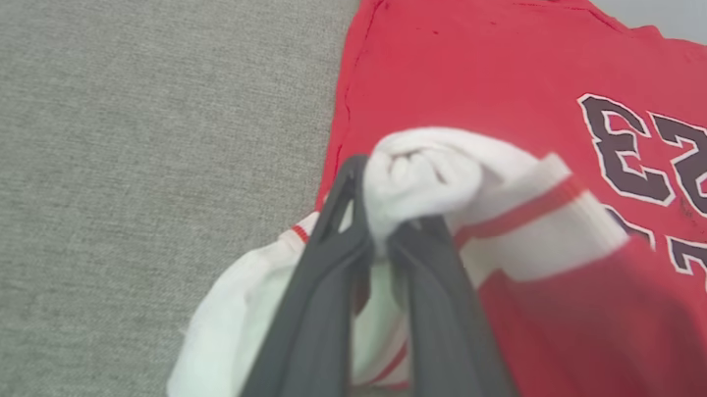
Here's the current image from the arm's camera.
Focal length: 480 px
**Check the photo: how much farther is the point at 53,20 than the point at 150,154?
1. 2.5 centimetres
2. 3.7 centimetres**
2.

**is the point at 45,395 nearer to camera compared to the point at 696,100
1. No
2. Yes**
2.

**does the point at 121,112 exceed 40 centimetres in distance from the camera
1. Yes
2. No**
2.

